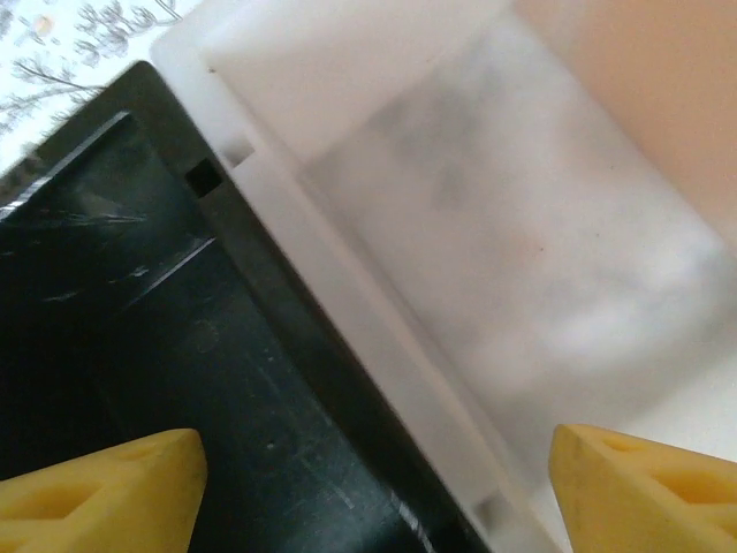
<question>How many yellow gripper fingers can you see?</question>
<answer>You can see two yellow gripper fingers.</answer>
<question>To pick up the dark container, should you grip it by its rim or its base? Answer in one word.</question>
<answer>Rim</answer>
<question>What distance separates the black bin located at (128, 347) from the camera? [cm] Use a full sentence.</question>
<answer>Along the camera's viewing axis, the black bin located at (128, 347) is 18.1 centimeters out.</answer>
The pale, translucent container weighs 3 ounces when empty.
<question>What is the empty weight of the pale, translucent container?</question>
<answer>3 ounces</answer>
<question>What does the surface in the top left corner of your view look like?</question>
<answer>It is a white surface with a grey, plant-like pattern of sprigs.</answer>
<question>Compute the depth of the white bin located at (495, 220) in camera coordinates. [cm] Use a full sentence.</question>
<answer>The white bin located at (495, 220) is at a depth of 16.4 centimeters.</answer>
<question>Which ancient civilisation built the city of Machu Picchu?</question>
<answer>The Inca</answer>
